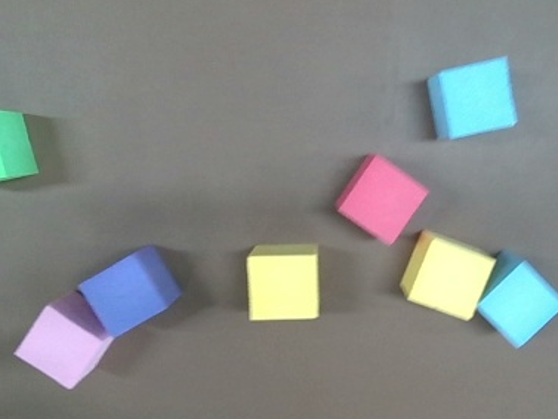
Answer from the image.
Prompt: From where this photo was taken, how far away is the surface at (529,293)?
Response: 50.9 centimetres

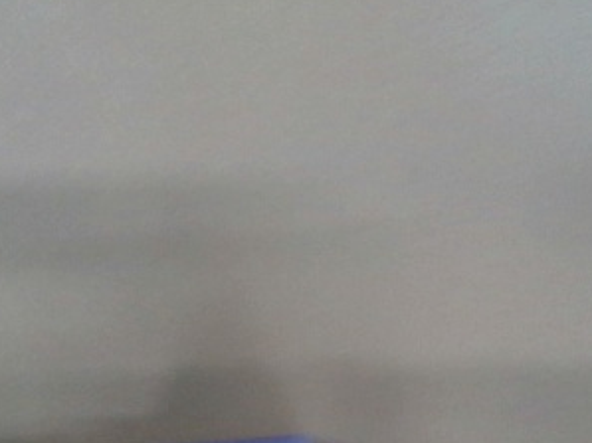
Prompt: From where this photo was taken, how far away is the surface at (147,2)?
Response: 24.7 centimetres

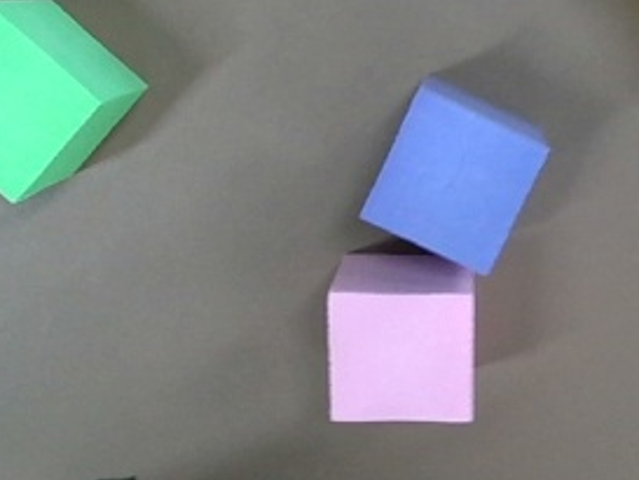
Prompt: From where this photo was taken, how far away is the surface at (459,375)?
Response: 38.4 centimetres

